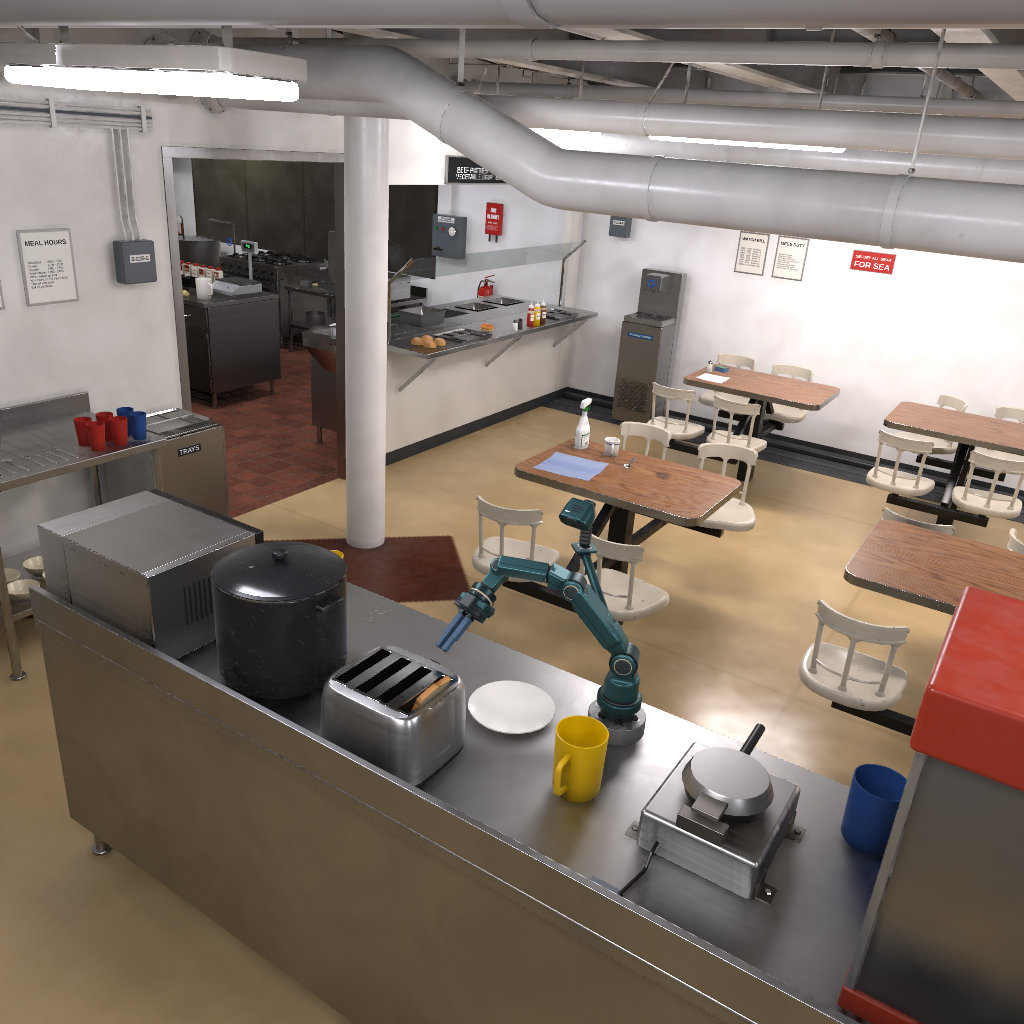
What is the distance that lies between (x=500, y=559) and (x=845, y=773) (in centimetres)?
219.1

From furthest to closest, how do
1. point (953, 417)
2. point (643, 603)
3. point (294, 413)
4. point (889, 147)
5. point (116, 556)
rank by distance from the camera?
point (294, 413), point (953, 417), point (643, 603), point (889, 147), point (116, 556)

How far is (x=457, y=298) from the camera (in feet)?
29.272

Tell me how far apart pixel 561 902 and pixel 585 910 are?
5.3 centimetres

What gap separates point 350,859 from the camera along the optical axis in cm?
204.4

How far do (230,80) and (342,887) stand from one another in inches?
72.60

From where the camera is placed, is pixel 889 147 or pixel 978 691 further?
pixel 889 147

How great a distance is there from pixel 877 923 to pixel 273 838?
1.426 meters

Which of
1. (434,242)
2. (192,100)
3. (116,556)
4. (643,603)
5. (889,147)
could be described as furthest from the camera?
(434,242)

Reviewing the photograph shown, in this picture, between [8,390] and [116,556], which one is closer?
[116,556]

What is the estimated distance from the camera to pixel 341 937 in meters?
2.166

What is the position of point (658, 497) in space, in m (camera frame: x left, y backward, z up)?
(-0.696, -4.153, 0.069)

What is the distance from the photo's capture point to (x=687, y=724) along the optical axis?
2286mm

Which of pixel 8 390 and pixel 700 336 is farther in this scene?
pixel 700 336

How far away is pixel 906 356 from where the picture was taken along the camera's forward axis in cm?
678.5

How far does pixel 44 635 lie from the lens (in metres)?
2.562

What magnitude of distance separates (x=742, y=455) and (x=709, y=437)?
1187 millimetres

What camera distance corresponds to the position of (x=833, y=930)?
1.704m

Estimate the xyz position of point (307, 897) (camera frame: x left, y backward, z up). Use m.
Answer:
(0.514, -2.197, -0.969)

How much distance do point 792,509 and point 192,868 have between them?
190.00 inches

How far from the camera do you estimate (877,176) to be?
8.674ft

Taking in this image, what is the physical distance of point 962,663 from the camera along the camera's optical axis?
134.4cm

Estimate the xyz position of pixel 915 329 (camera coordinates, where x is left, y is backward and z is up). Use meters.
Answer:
(-3.090, -6.694, 1.397)
